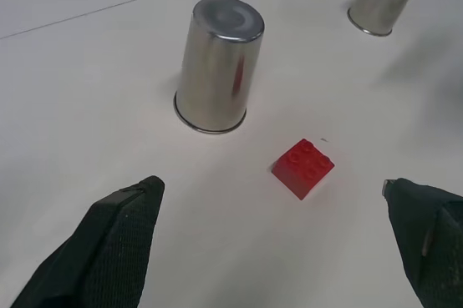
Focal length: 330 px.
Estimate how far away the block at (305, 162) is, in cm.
24.8
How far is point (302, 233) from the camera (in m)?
0.22
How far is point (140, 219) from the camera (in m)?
0.08
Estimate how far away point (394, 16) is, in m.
0.37
